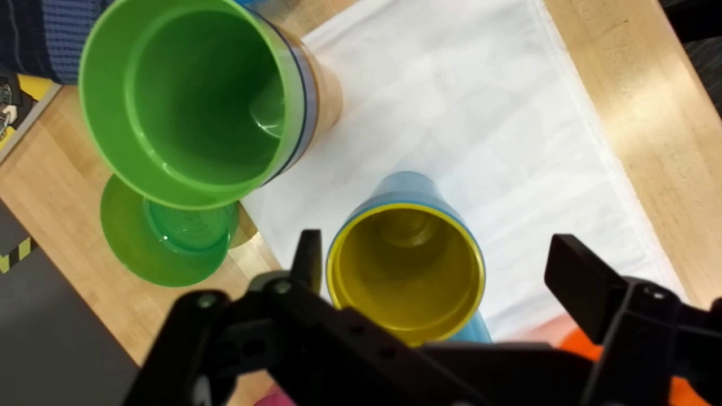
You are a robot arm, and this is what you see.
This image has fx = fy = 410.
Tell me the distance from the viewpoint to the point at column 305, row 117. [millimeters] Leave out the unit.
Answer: 192
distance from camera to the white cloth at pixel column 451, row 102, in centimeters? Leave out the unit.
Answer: 35.0
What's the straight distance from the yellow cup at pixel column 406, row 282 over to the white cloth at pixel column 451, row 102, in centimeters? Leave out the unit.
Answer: 15.7
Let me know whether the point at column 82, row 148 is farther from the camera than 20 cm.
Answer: yes
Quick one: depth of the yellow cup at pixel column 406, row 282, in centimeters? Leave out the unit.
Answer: 30.5
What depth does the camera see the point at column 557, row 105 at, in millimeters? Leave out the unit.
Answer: 340
